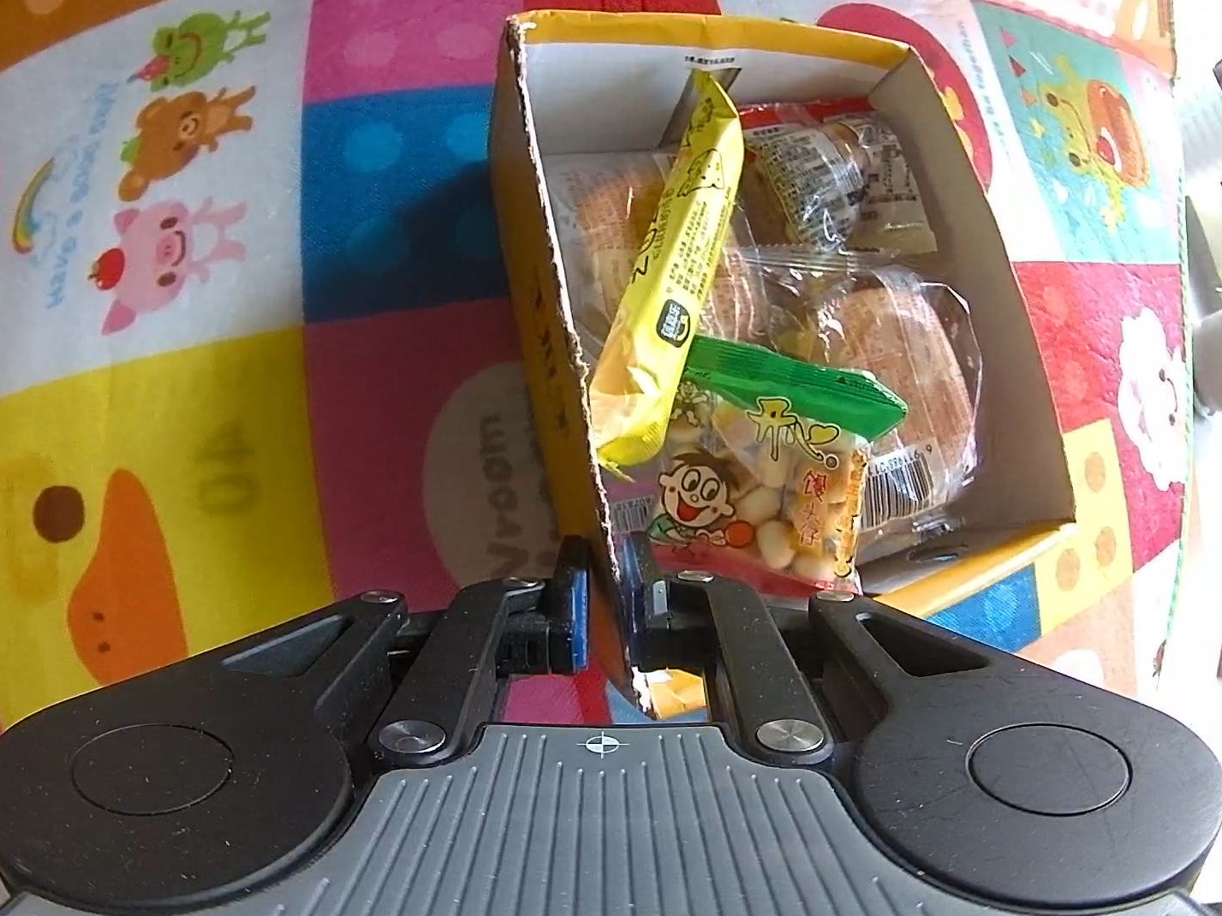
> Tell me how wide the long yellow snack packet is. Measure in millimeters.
About 21 mm
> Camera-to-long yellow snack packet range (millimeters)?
About 156 mm
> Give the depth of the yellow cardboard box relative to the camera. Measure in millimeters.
About 188 mm
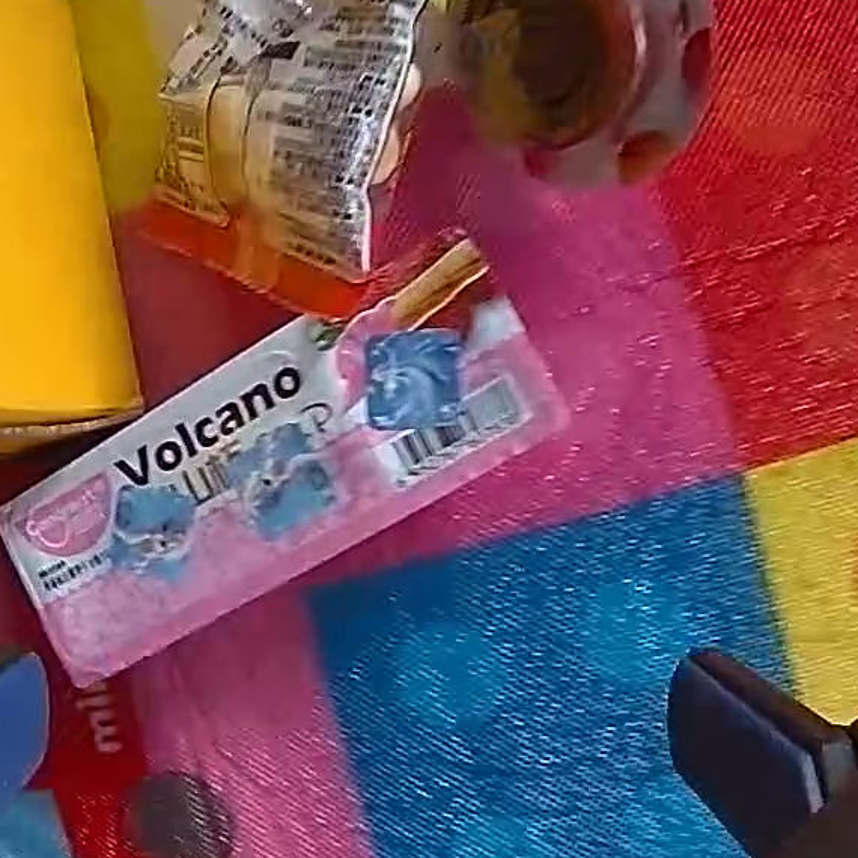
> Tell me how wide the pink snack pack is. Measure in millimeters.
About 44 mm
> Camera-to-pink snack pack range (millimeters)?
About 219 mm
